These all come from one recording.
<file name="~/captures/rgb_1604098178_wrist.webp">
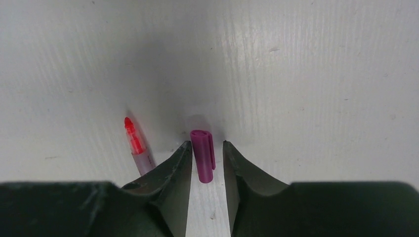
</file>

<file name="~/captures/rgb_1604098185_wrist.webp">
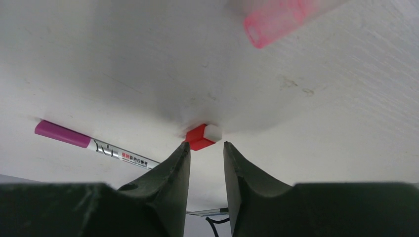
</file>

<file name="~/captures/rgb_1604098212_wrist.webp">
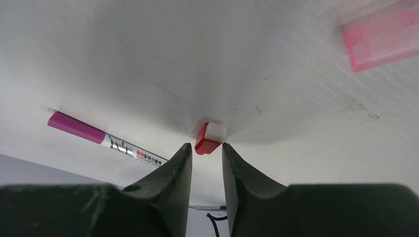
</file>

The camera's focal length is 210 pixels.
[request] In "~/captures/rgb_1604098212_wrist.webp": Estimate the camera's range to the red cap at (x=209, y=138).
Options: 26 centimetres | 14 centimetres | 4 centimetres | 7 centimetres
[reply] 14 centimetres
